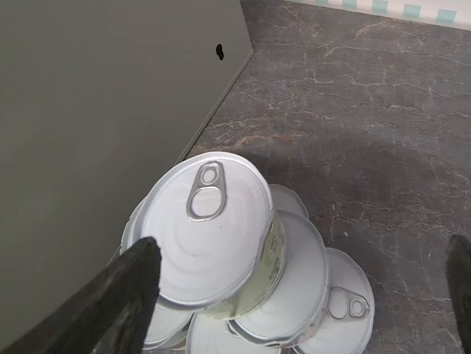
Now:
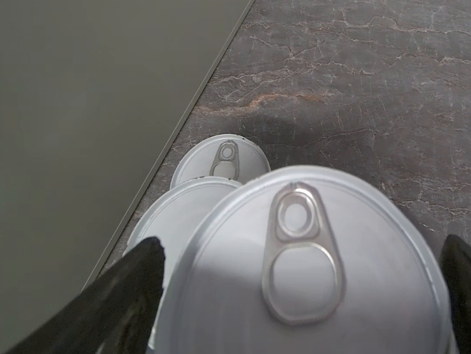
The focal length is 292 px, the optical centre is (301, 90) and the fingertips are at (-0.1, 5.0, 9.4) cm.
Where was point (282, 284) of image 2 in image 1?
[196, 204]
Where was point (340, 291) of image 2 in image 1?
[223, 207]
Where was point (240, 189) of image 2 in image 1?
[184, 164]
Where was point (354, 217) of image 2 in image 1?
[239, 177]
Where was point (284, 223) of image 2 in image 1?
[203, 179]
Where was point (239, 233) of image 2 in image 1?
[180, 184]
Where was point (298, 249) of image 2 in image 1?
[207, 189]
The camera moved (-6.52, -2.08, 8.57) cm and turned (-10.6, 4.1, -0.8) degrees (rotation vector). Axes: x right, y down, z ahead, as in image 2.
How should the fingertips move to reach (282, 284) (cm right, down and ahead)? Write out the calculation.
In image 1: (196, 204)
Lens distortion: small
Without the rotation = (196, 204) rotated by (10.6, -4.1, 0.8) degrees = (177, 146)
Disparity in y = 146 − 284 = -138 px
Pixels from centre = 146 − 90 = 56 px
Depth = (focal length × move down − pixels from centre × move ahead) ÷ disparity = (292 × (-2.08) − 56 × 8.57) ÷ (-138) = (-607.36 − 479.92) ÷ (-138) = -1087.28 ÷ (-138) = 7.9 cm
Right of the camera ≈ -0.5 cm
Down from the camera ≈ 4.9 cm
Offset = (right, down, depth) − fingertips = (-0.5, 4.9, 7.9) − (-0.1, 5.0, 9.4) = (-0.4, -0.1, -1.5) cm
Would closing now pinch that exact spot? yes
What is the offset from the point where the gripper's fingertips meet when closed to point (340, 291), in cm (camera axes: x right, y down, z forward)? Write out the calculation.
In image 1: (223, 207)
Lens distortion: small
Without the rotation = (223, 207) rotated by (10.6, -4.1, 0.8) degrees = (204, 149)
Disparity in y = 149 − 291 = -142 px
Pixels from centre = 149 − 90 = 59 px
Depth = (focal length × move down − pixels from centre × move ahead) ÷ disparity = (292 × (-2.08) − 59 × 8.57) ÷ (-142) = (-607.36 − 505.63) ÷ (-142) = -1112.99 ÷ (-142) = 7.8 cm
Right of the camera ≈ 1.0 cm
Down from the camera ≈ 5.0 cm
Offset = (right, down, depth) − fingertips = (1.0, 5.0, 7.8) − (-0.1, 5.0, 9.4) = (1.1, 0.0, -1.6) cm
Would closing now pinch that exact spot? yes
